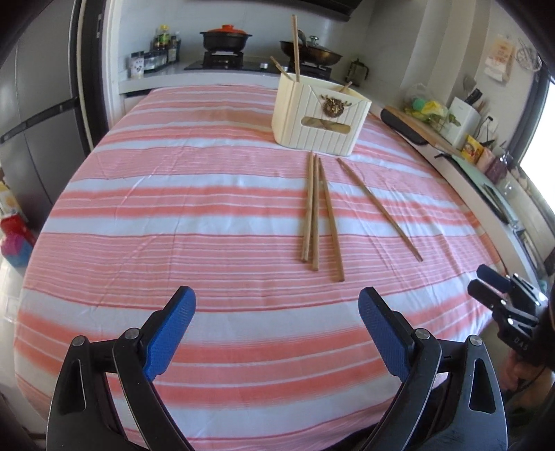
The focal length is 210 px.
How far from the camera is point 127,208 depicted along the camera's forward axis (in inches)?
8.43

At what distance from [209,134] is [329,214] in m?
0.26

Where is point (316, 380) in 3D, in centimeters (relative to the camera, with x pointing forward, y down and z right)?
(13.6, 11.9, 3.3)

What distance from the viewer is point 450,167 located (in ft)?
1.44

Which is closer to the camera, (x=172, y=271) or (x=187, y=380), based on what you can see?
(x=187, y=380)

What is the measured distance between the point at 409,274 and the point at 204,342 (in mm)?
239

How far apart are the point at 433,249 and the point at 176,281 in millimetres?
349

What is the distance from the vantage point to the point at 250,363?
140mm

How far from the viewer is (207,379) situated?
125 millimetres

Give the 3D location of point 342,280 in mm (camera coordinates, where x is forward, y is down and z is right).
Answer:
(204, 51, 67)

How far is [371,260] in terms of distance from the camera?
230 millimetres

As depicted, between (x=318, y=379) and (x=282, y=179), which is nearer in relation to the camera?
(x=318, y=379)

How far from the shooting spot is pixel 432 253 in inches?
10.38

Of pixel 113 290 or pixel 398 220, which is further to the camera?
pixel 398 220

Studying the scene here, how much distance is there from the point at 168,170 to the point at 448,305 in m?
0.43

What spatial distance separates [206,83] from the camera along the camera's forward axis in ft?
2.00

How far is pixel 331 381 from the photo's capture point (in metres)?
0.14
